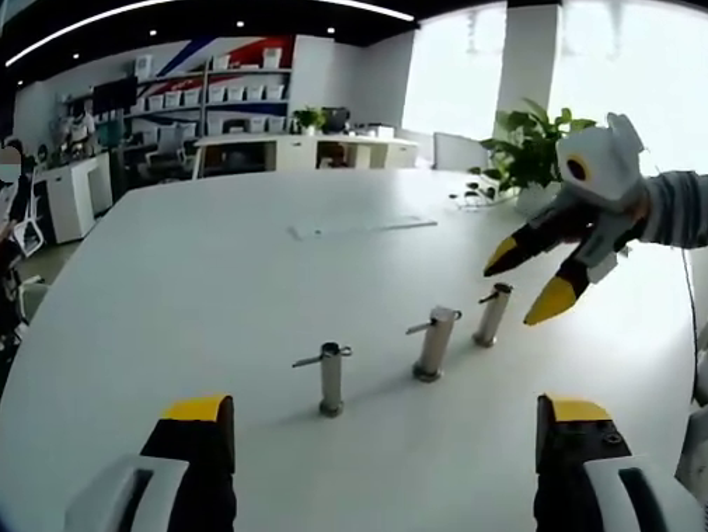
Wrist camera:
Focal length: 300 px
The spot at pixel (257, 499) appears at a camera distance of 0.13 metres.
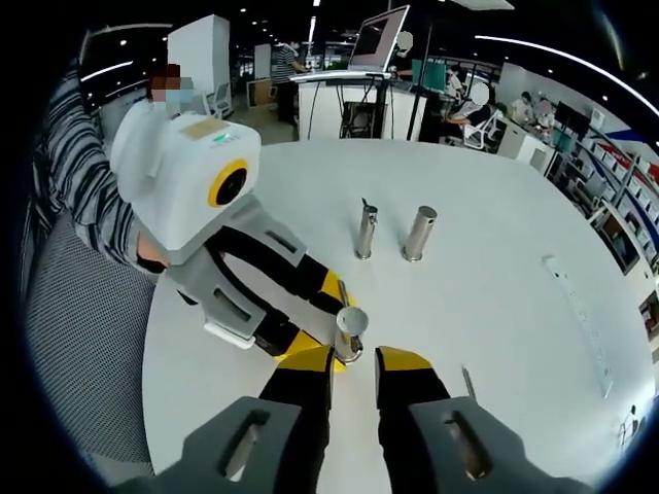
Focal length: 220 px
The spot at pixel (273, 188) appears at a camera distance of 0.33 metres.
